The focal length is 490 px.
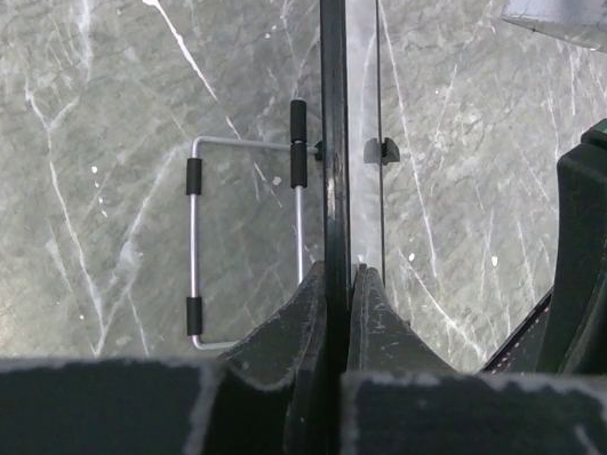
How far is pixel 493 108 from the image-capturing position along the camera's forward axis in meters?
0.516

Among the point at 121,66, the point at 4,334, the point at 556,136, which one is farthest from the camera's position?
the point at 556,136

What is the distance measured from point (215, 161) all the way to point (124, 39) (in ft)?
0.343

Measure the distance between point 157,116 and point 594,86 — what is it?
55.6 cm

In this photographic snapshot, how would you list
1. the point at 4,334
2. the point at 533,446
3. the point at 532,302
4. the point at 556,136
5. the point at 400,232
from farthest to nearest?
the point at 556,136, the point at 532,302, the point at 400,232, the point at 4,334, the point at 533,446

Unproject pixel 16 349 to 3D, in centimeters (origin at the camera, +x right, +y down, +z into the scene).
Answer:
(-16.7, 7.2, 31.6)

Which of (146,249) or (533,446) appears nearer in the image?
(533,446)

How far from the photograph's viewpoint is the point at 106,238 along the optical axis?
0.343 meters

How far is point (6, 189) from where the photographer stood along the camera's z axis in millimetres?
324

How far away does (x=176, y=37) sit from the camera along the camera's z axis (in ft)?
1.242

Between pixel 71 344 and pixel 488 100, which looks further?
pixel 488 100

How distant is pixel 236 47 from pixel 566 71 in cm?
43.1

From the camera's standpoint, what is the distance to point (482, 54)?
52.0cm

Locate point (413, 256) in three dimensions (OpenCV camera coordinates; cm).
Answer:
(10.1, 2.7, 44.5)

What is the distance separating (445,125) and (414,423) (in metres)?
0.485

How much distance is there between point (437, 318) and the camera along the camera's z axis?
44.8 centimetres

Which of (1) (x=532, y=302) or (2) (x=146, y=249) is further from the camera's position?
(1) (x=532, y=302)

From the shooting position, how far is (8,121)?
1.077 feet

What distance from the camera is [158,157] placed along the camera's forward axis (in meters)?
0.363

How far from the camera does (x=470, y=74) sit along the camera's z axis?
0.507m

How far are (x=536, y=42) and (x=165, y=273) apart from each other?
0.503 m

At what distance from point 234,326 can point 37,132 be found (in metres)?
0.181

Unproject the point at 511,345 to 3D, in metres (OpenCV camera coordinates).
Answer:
(0.213, 0.121, 0.483)
